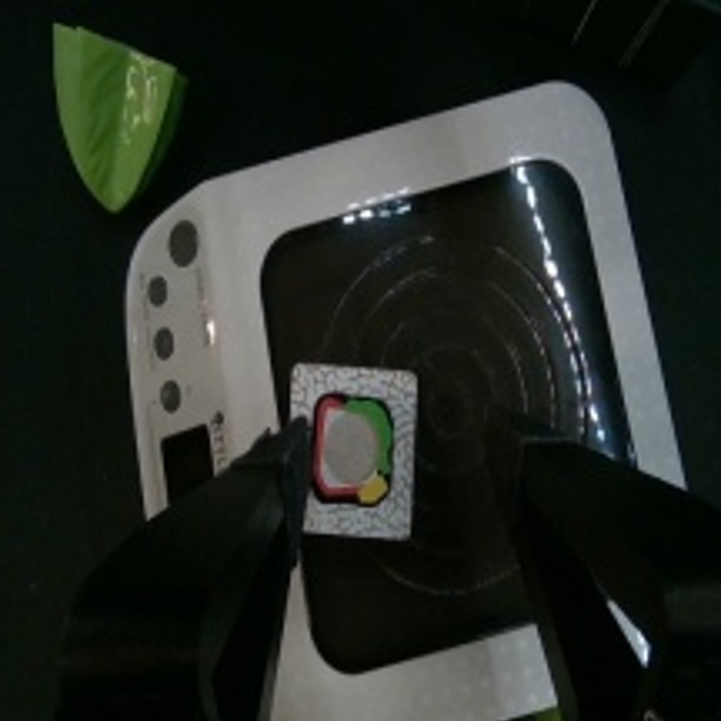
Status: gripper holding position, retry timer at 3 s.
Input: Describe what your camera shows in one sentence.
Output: Two dark gripper fingers reach over a silver-white appliance with a glossy black top, on which lies a small patterned rectangular item, with a green leaf-like object nearby on a dark surface.
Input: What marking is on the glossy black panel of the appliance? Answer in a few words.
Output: Concentric circles
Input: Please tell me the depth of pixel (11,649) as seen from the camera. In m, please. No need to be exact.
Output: 0.18 metres
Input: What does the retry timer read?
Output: The retry timer reads 3 s.
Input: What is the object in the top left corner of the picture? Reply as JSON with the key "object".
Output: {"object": "green leaf-like piece"}
